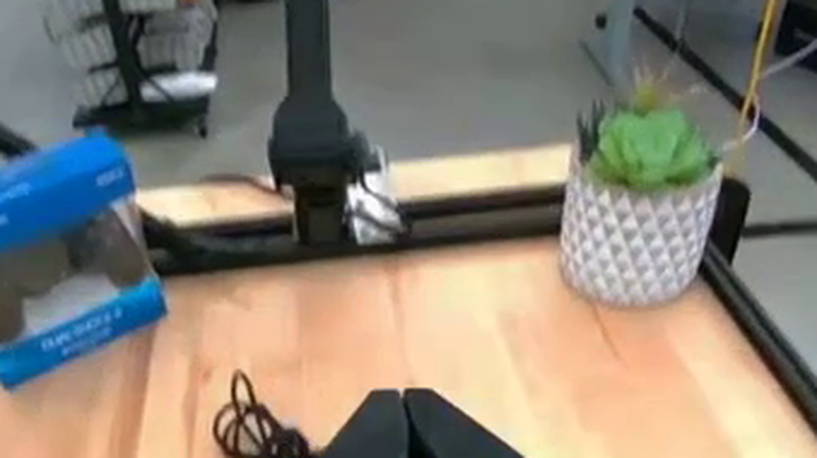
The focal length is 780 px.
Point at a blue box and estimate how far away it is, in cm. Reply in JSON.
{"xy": [32, 222], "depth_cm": 63.5}
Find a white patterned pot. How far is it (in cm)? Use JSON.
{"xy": [632, 232], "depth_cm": 66.4}
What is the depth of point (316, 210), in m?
0.786
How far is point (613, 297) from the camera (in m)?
0.714
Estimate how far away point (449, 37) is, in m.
3.187
